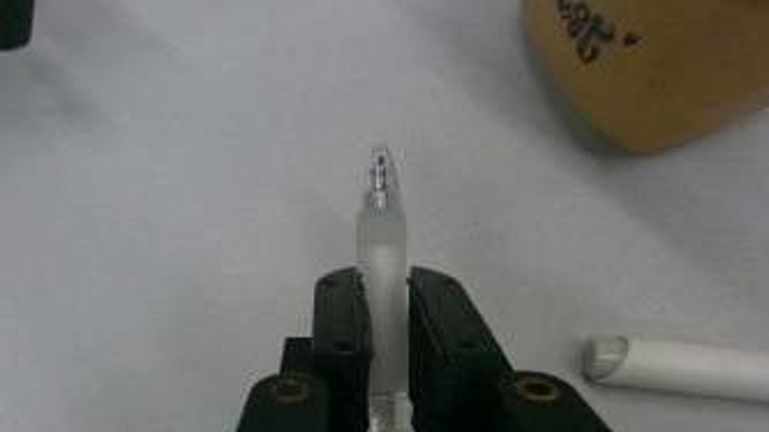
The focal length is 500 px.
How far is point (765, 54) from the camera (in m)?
0.105
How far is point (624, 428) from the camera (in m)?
0.129
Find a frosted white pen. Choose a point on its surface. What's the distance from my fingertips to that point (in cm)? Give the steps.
Where the fingertips would meet: at (380, 306), depth ≈ 11.2 cm
Frosted white pen: at (636, 363), depth ≈ 12.2 cm
Forward = object depth − fingertip depth = 12.2 − 11.2 = 1.0 cm
Right of the fingertips ≈ 6.3 cm
Down from the fingertips ≈ 1.5 cm
Total distance = √(forward² + right² + down²) = √(1.0² + 6.3² + 1.5²) = 6.6 cm
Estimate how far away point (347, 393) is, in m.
0.074
